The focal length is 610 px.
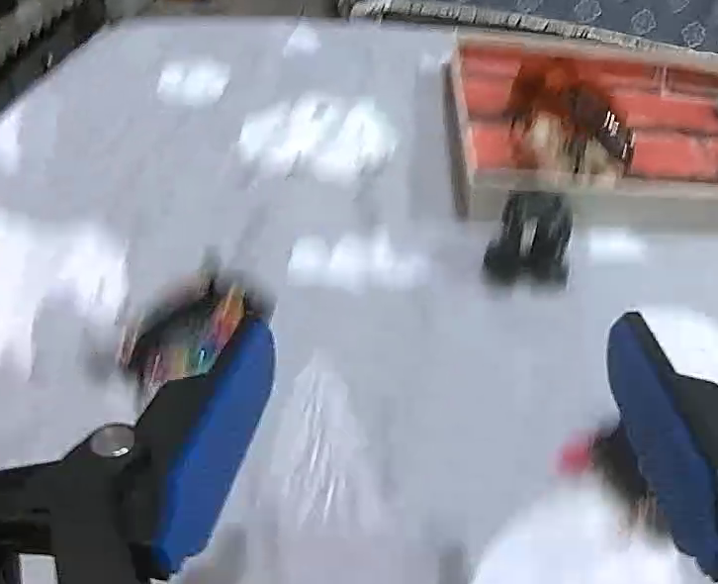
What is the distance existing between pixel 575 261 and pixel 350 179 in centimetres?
14.7

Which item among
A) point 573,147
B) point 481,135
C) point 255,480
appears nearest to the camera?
point 255,480

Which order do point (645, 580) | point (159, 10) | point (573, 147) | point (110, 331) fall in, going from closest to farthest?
1. point (645, 580)
2. point (110, 331)
3. point (573, 147)
4. point (159, 10)

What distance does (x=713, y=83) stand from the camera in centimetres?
49.9

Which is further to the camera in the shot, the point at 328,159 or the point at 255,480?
the point at 328,159

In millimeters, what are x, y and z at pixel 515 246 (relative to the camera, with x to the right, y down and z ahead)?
(81, -22, 308)

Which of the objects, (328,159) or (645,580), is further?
(328,159)

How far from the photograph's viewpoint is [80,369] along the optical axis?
26.5cm

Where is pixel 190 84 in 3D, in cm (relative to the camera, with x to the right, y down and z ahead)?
(-14.2, -16.3, 46.6)

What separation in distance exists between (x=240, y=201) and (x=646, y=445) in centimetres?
30.3

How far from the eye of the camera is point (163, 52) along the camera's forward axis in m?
0.512

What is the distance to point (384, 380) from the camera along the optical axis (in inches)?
10.68

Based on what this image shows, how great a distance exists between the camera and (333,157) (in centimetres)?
39.7

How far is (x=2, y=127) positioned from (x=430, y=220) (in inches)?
12.79

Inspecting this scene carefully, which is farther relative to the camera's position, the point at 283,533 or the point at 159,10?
the point at 159,10

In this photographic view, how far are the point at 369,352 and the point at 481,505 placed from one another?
0.090 meters

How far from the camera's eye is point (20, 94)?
1.754 metres

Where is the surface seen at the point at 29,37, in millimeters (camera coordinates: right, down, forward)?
(-1156, -784, 1723)

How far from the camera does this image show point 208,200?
36.1cm

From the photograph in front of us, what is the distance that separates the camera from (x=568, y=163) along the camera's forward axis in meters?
0.370

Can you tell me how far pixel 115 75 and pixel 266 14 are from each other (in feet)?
8.006

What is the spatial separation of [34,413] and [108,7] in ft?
8.956

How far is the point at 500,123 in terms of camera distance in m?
0.440
